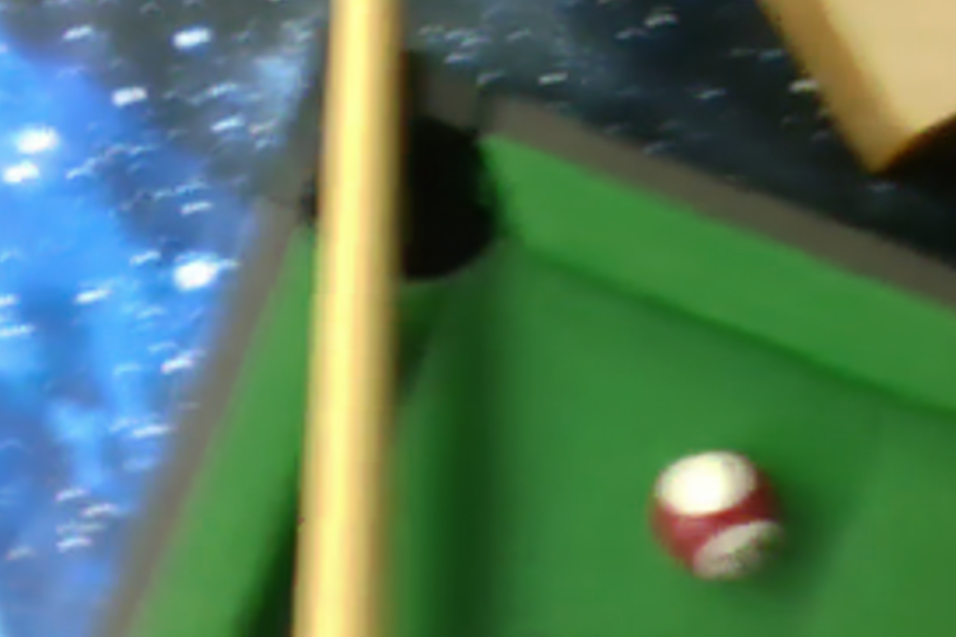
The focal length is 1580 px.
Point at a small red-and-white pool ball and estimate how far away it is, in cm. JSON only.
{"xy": [716, 516], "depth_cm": 30.1}
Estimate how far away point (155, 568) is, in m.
0.31
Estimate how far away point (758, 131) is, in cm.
38.3
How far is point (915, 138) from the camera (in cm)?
33.2
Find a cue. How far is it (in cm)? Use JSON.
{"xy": [344, 565], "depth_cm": 29.5}
